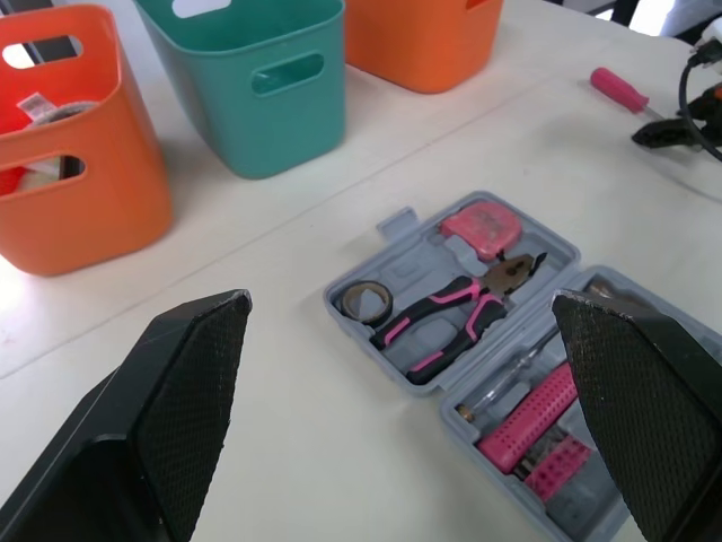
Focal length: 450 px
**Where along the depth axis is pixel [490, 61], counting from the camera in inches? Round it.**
25

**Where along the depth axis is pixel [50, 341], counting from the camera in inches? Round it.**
15

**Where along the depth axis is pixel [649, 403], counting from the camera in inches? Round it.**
3

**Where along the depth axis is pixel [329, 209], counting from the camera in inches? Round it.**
18

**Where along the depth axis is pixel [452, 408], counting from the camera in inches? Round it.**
12

